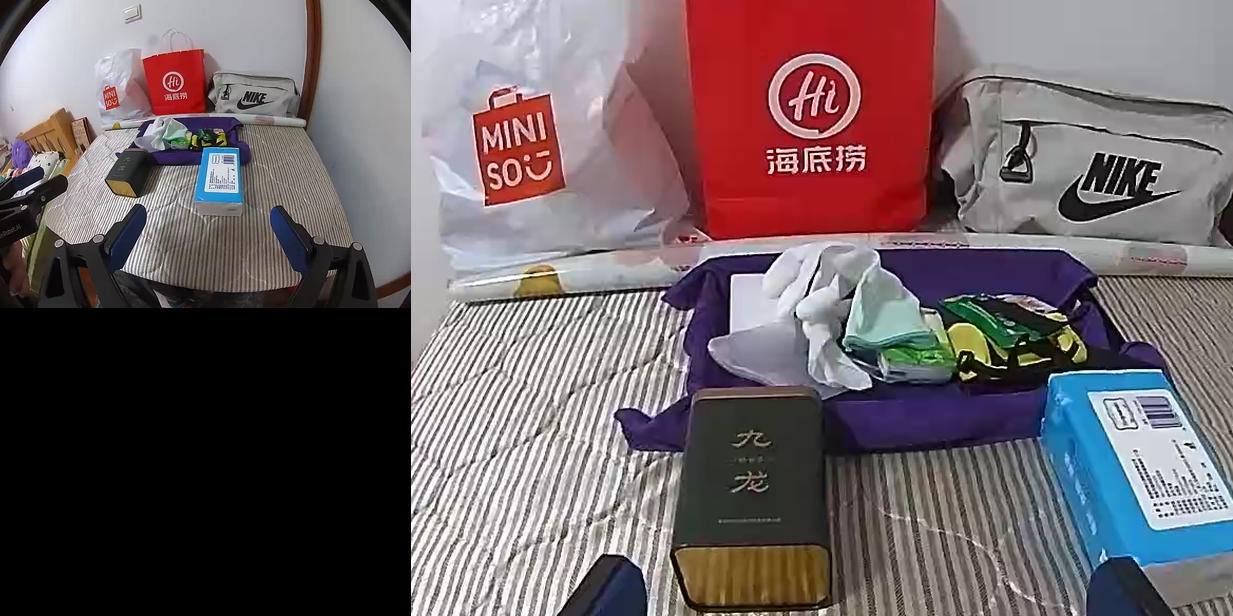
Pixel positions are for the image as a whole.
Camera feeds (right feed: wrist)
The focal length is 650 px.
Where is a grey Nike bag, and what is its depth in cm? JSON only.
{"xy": [1090, 165], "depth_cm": 60.2}
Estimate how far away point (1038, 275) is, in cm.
58.2
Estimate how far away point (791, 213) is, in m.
0.635
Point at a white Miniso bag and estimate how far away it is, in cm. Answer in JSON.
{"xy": [530, 112], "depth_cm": 47.0}
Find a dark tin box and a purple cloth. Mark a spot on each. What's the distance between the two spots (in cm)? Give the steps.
Dark tin box: at (757, 497), depth ≈ 32.4 cm
Purple cloth: at (931, 412), depth ≈ 42.5 cm
Difference in the image plane ≈ 10.6 cm
Depth difference = 42.5 − 32.4 = 10.1 cm
Straight-line distance = √(difference in the image plane² + depth difference²) = √(10.6² + 10.1²) = 14.6 cm
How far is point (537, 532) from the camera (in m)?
0.373
